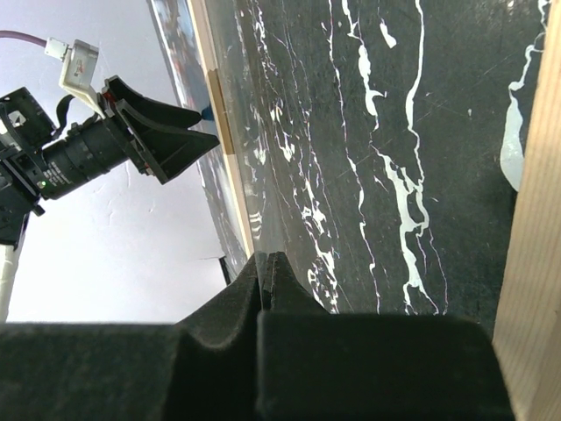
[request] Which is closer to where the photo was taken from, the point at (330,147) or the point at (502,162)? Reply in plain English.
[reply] The point at (502,162), it seems.
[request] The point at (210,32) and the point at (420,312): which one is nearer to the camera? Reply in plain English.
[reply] Looks like the point at (420,312).
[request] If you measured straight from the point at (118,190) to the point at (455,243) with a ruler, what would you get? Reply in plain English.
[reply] Close to 793 millimeters.
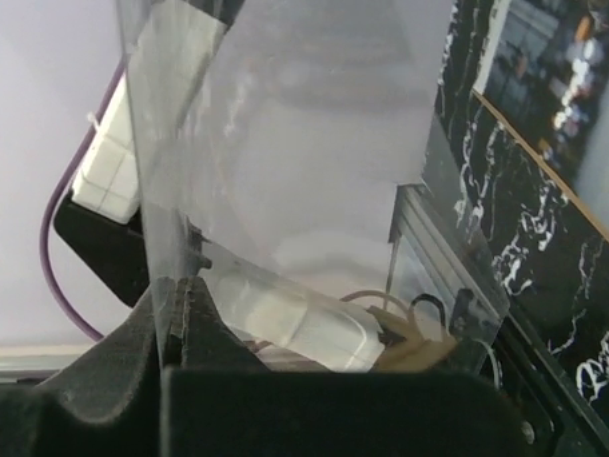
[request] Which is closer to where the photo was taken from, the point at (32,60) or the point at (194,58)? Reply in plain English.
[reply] The point at (194,58), it seems.
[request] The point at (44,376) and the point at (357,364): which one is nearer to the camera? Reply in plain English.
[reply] Looks like the point at (357,364).
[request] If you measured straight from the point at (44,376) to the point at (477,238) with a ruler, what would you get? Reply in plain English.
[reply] Close to 671 millimeters.
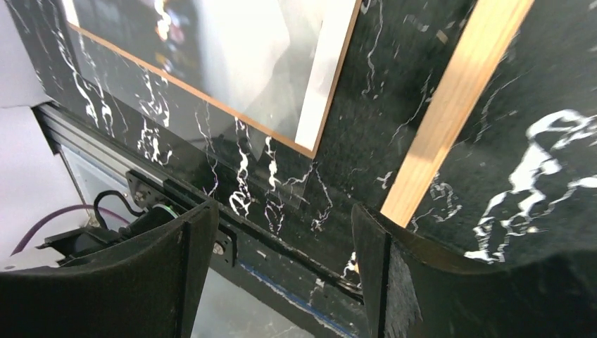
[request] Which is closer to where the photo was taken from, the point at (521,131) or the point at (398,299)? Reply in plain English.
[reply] The point at (398,299), it seems.
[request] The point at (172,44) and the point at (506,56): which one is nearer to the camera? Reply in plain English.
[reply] Looks like the point at (506,56).
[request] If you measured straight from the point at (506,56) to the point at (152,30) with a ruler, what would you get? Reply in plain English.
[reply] Close to 260 millimeters.
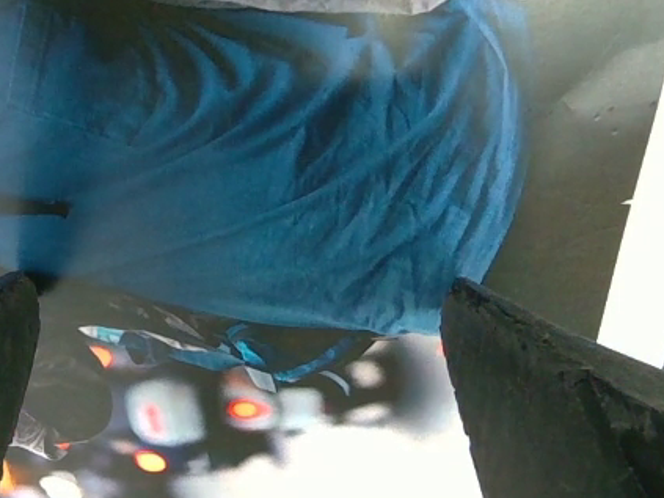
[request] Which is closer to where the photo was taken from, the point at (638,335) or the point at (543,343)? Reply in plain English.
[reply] The point at (543,343), it seems.
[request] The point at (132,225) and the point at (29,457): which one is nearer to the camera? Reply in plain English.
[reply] Looks like the point at (132,225).
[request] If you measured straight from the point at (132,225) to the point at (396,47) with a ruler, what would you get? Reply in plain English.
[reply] Close to 64 millimeters.
